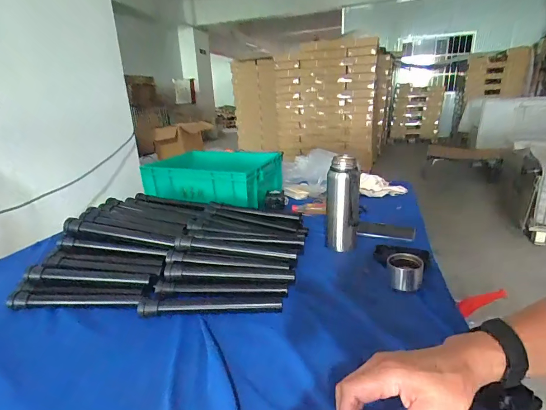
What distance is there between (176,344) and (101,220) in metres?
0.387

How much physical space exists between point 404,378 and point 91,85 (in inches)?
51.82

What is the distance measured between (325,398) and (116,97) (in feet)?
4.216

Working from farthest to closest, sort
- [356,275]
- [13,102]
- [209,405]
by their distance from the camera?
[13,102]
[356,275]
[209,405]

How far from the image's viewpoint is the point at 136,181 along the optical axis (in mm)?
1379

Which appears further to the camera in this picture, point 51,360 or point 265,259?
point 265,259

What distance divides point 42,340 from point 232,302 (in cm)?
31.2

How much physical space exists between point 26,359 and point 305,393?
42.3 centimetres

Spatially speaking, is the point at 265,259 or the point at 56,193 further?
the point at 56,193

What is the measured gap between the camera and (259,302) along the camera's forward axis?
582 millimetres

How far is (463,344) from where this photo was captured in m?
0.336

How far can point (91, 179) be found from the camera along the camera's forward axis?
4.145 ft

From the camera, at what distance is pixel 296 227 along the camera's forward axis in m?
0.840

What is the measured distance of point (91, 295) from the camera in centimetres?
61.5

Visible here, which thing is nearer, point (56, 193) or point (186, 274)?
point (186, 274)

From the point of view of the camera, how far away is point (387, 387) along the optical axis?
291 mm

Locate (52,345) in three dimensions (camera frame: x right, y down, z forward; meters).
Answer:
(-0.352, 0.224, 0.520)

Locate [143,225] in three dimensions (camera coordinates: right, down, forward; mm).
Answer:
(-296, 47, 745)

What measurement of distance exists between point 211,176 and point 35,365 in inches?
24.85

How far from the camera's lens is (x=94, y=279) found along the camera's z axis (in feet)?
2.067

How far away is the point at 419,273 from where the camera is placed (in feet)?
1.962

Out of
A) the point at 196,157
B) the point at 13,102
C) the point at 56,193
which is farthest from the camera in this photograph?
the point at 196,157

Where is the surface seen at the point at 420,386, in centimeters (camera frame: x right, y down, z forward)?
(13.1, 16.2, 29.0)
